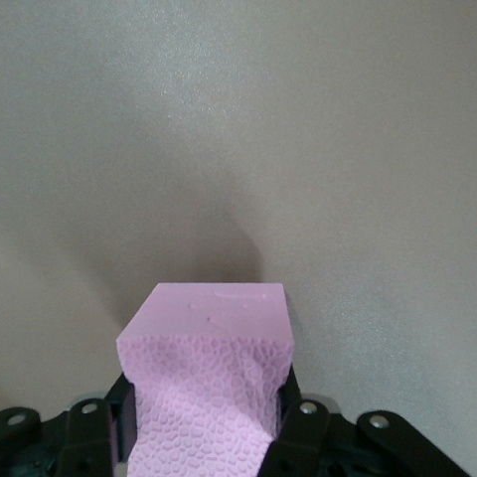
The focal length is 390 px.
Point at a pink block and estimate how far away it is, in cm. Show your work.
Location: (206, 348)
Edge pixels: (130, 380), (284, 380)
Span in the image = 284 - 130 = 154 px
Physical span: about 5.4 cm
Depth = focal length * physical span / span in the image = 390 * 5.4 / 154 = 13.7 cm
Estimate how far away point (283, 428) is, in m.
0.105
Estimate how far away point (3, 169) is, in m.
0.200
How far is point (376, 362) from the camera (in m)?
0.213
